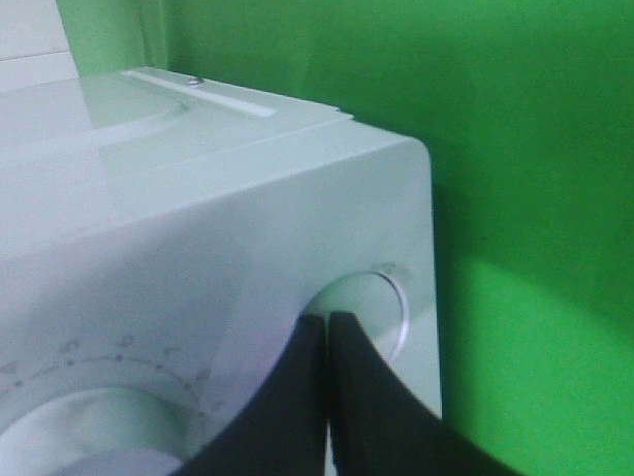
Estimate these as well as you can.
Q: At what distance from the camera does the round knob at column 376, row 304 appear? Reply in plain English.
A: I'd say 127 mm.
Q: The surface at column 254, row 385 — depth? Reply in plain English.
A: Roughly 116 mm from the viewpoint.
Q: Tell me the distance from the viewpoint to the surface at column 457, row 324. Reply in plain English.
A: The depth is 158 mm.
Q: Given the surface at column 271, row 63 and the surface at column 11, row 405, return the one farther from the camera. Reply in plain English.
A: The surface at column 271, row 63 sits farther back.
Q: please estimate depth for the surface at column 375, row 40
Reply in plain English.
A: Close to 148 mm.
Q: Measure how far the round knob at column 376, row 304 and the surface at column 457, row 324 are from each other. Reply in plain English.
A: It comes to 43 mm.
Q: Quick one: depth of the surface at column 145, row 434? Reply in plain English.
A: I'd estimate 91 mm.
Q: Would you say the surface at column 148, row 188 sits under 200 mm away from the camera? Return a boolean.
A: true
